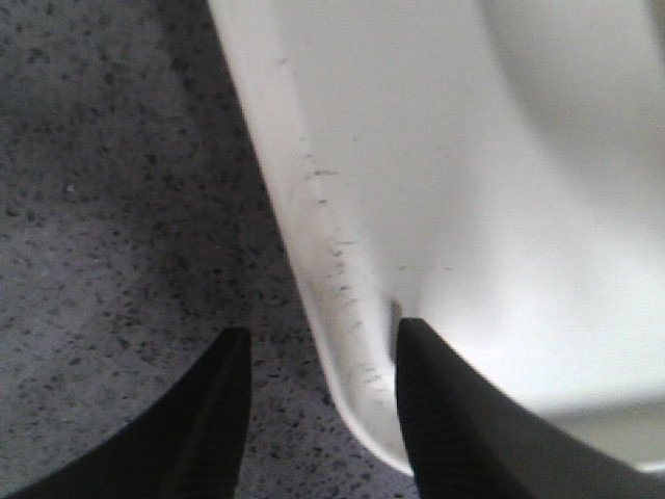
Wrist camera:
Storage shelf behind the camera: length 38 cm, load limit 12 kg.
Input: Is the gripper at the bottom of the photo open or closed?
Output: It is open.
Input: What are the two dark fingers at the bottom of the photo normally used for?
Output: They are normally used for grasping and holding objects.
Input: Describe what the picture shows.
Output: A close-up view shows two black gripper fingers near the rounded corner of a white, tray-like object on a dark speckled surface.
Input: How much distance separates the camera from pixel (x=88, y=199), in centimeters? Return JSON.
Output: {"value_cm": 13}
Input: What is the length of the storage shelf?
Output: The storage shelf is 38 cm long.
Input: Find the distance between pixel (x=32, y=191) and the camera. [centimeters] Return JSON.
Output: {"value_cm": 14}
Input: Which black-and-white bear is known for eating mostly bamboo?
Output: The giant panda is known for eating mostly bamboo.
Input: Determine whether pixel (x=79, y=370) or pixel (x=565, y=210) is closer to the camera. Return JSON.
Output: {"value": "pixel (x=565, y=210)"}
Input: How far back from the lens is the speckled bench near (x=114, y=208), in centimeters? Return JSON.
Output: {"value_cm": 13}
